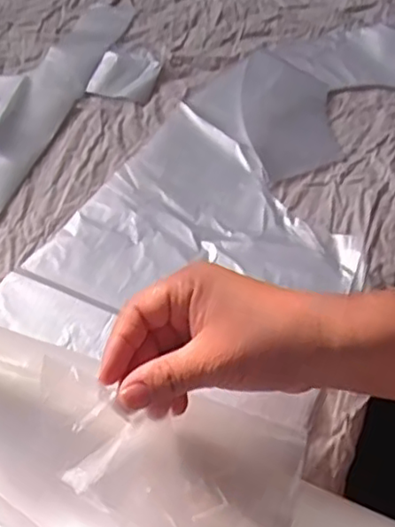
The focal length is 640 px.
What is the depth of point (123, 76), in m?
0.566
